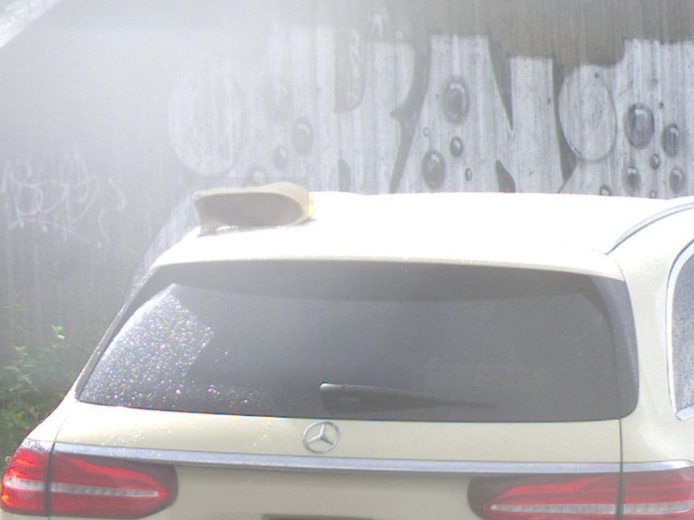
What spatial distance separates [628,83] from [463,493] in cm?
1372

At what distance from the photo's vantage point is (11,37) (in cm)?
1531

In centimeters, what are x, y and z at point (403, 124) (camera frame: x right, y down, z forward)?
(35, -84, 1765)

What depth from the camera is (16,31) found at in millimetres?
15288

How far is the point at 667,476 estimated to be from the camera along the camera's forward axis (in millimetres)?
5806

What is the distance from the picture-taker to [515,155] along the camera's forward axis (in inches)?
730

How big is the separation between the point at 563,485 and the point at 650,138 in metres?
13.8

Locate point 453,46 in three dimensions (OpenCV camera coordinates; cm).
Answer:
(68, -136, 1802)

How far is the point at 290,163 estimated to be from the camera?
16.8m

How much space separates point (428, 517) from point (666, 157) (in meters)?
13.9

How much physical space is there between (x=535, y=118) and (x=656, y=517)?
12918mm

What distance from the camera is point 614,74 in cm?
1920

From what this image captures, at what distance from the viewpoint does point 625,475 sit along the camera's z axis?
580 centimetres

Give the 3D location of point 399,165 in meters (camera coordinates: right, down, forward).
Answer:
(0.33, -0.59, 17.60)

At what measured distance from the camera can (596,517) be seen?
5763 millimetres

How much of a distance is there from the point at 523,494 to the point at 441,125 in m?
12.1

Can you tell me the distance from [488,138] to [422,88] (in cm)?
74

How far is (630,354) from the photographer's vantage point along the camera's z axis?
6064 mm
